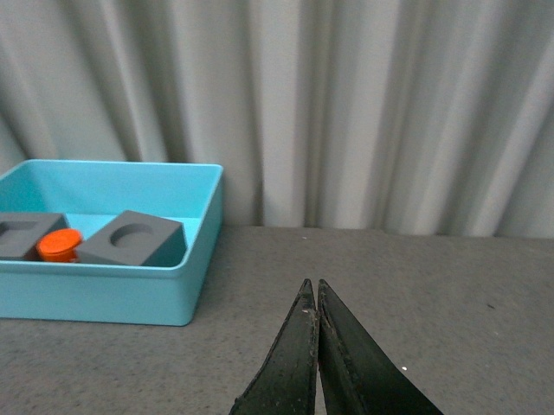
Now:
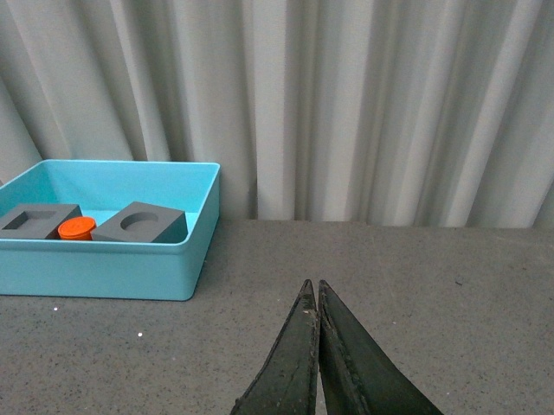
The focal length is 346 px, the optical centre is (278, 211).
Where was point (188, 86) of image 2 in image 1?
[186, 78]
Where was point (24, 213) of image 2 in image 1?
[2, 223]
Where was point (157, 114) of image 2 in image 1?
[153, 110]
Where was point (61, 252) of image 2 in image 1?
[42, 275]
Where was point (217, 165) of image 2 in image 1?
[220, 167]
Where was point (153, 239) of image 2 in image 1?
[146, 259]
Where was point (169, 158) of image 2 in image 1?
[166, 157]
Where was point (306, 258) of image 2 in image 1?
[319, 274]
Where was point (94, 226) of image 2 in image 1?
[80, 241]
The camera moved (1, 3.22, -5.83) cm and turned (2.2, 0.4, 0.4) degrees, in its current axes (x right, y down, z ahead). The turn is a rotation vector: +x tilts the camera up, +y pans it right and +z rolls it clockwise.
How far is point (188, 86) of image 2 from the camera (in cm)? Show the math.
Same point in image 1: (186, 78)
Lens distortion: small
Corrected for the turn = (186, 78) rotated by (-2.2, -0.4, -0.4) degrees = (184, 93)
Parallax in y = 93 - 86 = 7 px, too small to triangulate
Depth ≈ 53.6 cm
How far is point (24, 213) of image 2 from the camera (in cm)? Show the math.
Same point in image 1: (2, 223)
Lens distortion: small
Corrected for the turn = (2, 223) rotated by (-2.2, -0.4, -0.4) degrees = (-2, 238)
Parallax in x = -2 - 24 = -26 px
Pixels from centre = -2 - 278 = -280 px
Depth = (focal length * move right - pixels from centre * move ahead) / parallax = (346 * 1 - (-280) * (-5.83)) / (-26) = (346 - 1632.4) / (-26) = -1286.4 / (-26) = 49.5 cm
